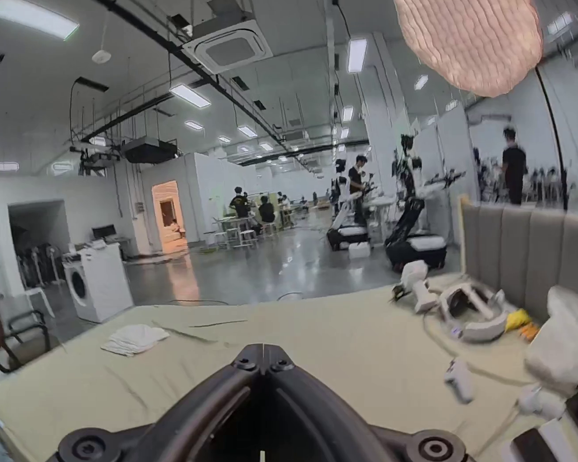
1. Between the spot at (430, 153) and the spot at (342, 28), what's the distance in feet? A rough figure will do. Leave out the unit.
14
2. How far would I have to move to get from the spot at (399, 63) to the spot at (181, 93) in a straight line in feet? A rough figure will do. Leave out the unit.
21
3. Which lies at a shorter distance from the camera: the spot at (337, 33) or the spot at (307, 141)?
spot at (337, 33)
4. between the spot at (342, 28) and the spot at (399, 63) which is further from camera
spot at (399, 63)
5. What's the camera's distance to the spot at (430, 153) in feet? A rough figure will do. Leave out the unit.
11
